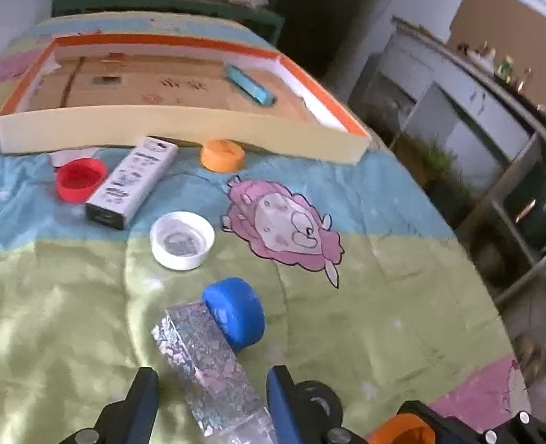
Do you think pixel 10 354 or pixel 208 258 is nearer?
pixel 10 354

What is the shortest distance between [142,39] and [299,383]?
0.403 meters

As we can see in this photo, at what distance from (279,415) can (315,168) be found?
205 mm

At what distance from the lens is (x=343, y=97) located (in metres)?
2.337

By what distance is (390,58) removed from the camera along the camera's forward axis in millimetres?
1378

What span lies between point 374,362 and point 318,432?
0.306 feet

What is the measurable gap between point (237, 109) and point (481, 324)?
28.7 cm

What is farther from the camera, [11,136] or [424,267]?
[424,267]

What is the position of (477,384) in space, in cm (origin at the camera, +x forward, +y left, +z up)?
(17.7, -15.7, -10.3)

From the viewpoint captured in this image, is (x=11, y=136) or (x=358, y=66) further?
(x=358, y=66)

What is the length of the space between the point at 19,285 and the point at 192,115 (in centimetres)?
15.2

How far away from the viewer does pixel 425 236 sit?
0.269 m

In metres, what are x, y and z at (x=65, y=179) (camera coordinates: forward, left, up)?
(0.157, 0.117, 0.030)

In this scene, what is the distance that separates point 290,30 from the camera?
1.971 m

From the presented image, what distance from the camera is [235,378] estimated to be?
0.345ft

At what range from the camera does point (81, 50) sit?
0.305 m

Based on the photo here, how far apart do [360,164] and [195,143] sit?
166 mm

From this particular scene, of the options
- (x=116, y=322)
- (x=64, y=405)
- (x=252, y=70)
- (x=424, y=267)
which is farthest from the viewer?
(x=252, y=70)

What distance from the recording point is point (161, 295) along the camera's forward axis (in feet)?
0.448

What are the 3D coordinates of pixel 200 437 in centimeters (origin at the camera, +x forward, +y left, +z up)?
(10.0, 2.6, -8.2)

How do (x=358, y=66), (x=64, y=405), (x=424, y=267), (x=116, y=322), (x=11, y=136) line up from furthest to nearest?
1. (x=358, y=66)
2. (x=424, y=267)
3. (x=11, y=136)
4. (x=116, y=322)
5. (x=64, y=405)

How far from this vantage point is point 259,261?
0.174 meters

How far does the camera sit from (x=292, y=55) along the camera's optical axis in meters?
2.139
